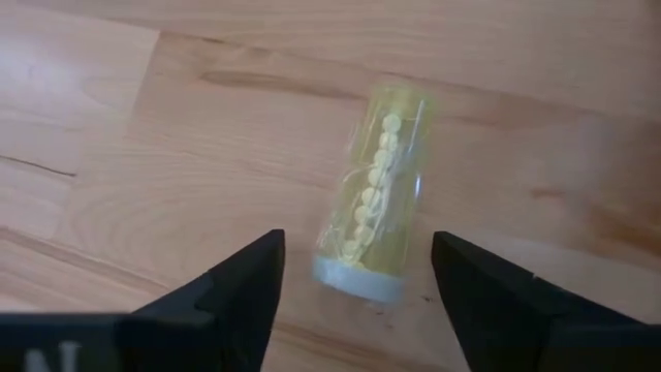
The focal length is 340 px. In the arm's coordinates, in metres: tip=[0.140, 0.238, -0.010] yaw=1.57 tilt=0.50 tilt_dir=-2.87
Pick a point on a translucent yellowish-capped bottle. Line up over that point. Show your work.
Translucent yellowish-capped bottle: pixel (364, 238)
Where the gripper would land: (361, 241)
Offset right in the picture ≈ 0.001 m
Offset up in the picture ≈ 0.001 m
Picture right, in the arm's axes = (cos(yaw), sin(yaw)) = (cos(1.57), sin(1.57)) = (0.001, 1.000)
Picture up, in the arm's axes = (-sin(yaw), cos(yaw)) = (-1.000, 0.001)
Move = offset right · picture right + offset up · picture up = 0.001 · (0.001, 1.000) + 0.001 · (-1.000, 0.001) = (-0.001, 0.001) m
Target = tip + move = (0.140, 0.238) + (-0.001, 0.001) = (0.139, 0.239) m
Distance to move = √((-0.001)² + 0.001²) = 0.001 m
Lined up before the move (within 0.02 m)? 0.001 < 0.02, so yes
